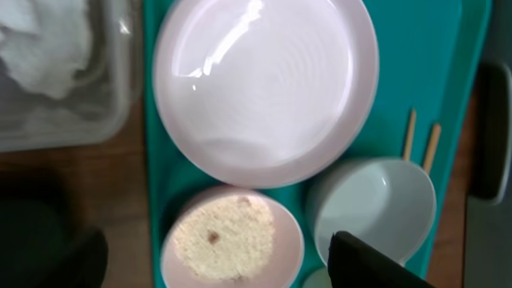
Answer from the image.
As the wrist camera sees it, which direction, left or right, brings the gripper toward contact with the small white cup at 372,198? Right.
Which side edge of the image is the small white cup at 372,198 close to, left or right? Right.
